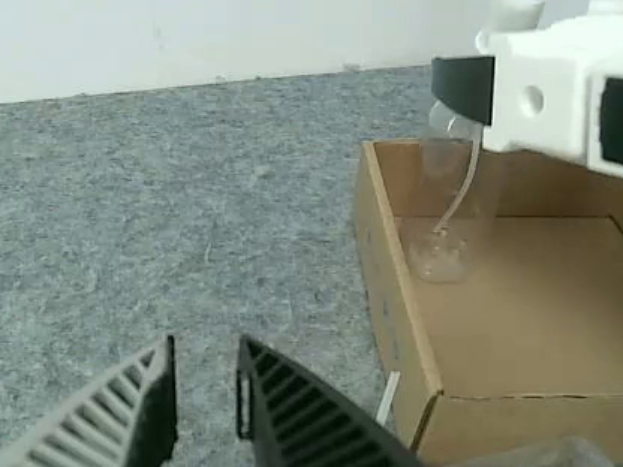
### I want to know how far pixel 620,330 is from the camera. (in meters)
0.384 m

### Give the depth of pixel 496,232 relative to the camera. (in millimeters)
433 mm

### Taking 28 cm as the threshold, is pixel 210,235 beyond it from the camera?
Yes

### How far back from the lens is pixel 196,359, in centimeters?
34.2 cm

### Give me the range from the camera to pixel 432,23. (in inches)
23.7 in

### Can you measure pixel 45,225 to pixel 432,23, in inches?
14.8 in

